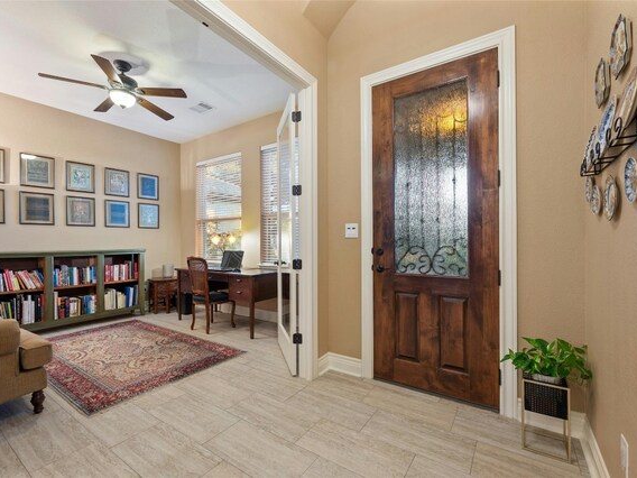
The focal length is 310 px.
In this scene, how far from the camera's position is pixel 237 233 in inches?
193

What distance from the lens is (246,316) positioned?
15.2 feet

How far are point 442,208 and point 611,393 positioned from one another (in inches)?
51.4

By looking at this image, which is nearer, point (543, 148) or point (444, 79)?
point (543, 148)

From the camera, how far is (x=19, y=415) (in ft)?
6.67

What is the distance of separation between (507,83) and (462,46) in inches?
16.6

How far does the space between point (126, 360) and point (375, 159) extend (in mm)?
2943

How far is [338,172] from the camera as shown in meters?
2.66

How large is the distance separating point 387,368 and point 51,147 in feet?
16.5

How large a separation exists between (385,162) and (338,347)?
1.61 m

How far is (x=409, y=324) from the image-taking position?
2.33 meters

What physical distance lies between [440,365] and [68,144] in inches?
210

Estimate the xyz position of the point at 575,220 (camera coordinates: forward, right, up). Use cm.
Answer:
(176, 148, 11)

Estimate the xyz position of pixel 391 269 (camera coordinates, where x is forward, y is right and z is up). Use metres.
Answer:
(2.39, 0.57, -0.24)

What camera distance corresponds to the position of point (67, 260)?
4249 millimetres

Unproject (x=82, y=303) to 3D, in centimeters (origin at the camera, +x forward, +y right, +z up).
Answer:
(416, -319, -87)

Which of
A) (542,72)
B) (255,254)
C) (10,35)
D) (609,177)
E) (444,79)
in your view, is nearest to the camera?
(609,177)

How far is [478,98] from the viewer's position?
2050 millimetres

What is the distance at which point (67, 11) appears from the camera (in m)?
2.44

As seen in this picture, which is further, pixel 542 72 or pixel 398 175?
pixel 398 175

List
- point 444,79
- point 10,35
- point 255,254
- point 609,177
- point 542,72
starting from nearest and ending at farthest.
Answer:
point 609,177
point 542,72
point 444,79
point 10,35
point 255,254

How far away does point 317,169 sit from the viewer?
2.55 meters

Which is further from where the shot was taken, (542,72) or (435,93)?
(435,93)
